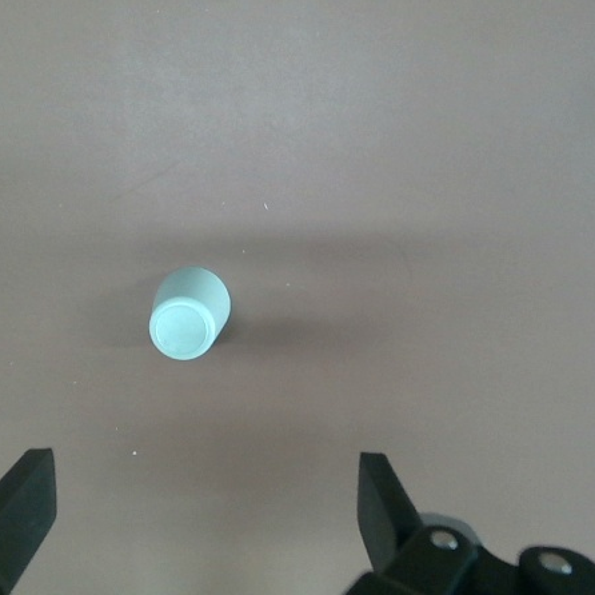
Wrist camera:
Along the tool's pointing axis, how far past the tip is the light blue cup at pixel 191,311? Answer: Approximately 26.8 centimeters.
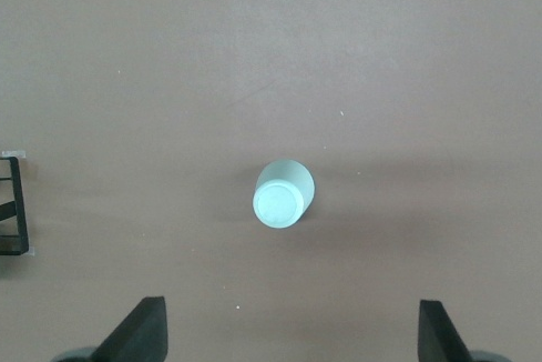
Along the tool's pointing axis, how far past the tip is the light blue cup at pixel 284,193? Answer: Approximately 30.7 centimeters.
